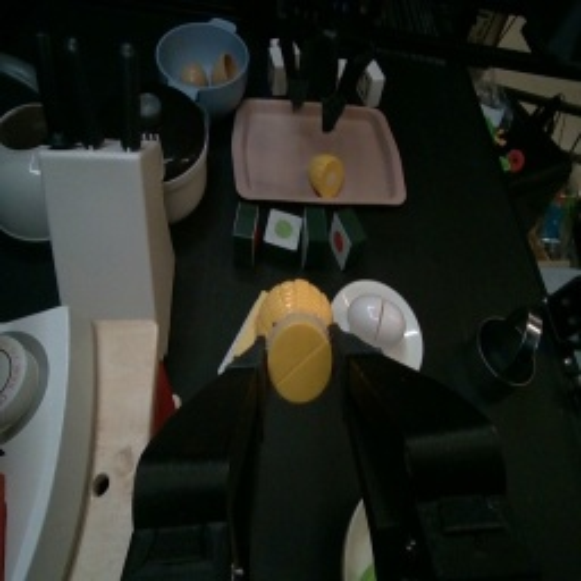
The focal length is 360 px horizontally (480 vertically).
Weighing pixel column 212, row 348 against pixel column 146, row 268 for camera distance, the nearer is pixel column 146, row 268.
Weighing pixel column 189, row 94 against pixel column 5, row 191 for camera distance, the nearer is pixel column 5, row 191.
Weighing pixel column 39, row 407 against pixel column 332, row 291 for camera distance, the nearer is pixel column 39, row 407.
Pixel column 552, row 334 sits 16.1in from the camera.
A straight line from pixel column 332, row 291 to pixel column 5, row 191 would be 13.3in long.
